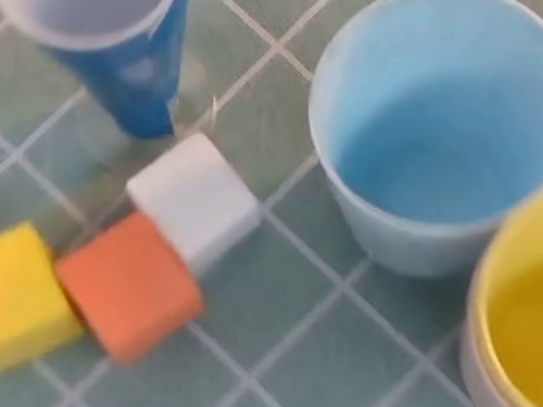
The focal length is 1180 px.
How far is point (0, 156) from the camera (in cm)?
43.6
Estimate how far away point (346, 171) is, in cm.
41.1
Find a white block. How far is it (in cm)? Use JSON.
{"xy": [191, 190], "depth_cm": 39.9}
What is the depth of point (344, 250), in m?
0.425
